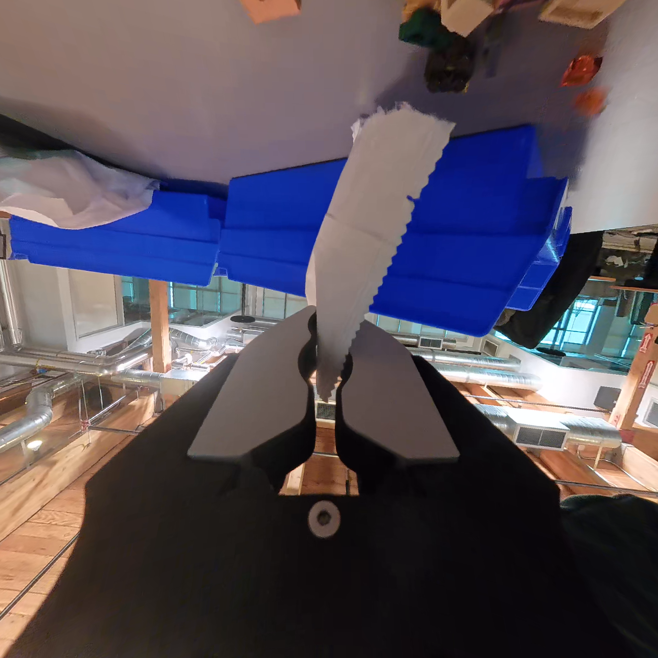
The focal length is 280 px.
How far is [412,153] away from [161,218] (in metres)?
0.341

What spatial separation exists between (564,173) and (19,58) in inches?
11.91

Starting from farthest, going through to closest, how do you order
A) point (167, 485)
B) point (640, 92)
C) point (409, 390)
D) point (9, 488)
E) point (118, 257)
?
point (9, 488) > point (118, 257) > point (640, 92) > point (409, 390) > point (167, 485)

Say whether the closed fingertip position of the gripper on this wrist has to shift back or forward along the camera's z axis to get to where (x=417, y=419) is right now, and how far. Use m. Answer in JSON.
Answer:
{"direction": "back", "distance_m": 0.071}

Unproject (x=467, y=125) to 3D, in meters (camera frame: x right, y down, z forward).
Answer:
(0.070, -0.102, 0.138)

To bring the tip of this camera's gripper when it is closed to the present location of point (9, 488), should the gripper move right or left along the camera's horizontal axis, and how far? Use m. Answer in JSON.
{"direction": "left", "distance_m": 2.926}

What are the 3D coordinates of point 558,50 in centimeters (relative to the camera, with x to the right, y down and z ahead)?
(7.4, -9.0, 8.9)

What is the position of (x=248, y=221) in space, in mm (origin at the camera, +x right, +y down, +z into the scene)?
(-78, -105, 268)

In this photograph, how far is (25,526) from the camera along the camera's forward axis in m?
2.592

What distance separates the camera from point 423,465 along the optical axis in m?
0.062

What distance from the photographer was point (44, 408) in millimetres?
3098

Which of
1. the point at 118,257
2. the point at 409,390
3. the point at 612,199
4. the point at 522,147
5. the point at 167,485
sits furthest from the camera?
the point at 118,257

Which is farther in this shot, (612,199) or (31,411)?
(31,411)

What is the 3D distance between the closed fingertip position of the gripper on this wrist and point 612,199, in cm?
26.2

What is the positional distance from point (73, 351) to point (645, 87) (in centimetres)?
592.5

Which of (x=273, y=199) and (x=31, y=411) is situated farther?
(x=31, y=411)

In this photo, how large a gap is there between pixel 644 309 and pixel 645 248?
925 mm

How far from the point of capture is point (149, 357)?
4.418 metres

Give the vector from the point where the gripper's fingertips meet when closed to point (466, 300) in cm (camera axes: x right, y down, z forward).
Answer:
(7.3, -0.6, 0.1)

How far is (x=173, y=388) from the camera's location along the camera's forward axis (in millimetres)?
3960

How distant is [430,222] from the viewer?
158 mm

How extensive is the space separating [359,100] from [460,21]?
0.208ft

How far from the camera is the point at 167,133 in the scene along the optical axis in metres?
0.191

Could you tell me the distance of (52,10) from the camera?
0.096m

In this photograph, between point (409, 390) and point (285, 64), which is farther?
point (285, 64)

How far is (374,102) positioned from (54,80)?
162 millimetres

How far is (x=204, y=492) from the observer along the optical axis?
56mm
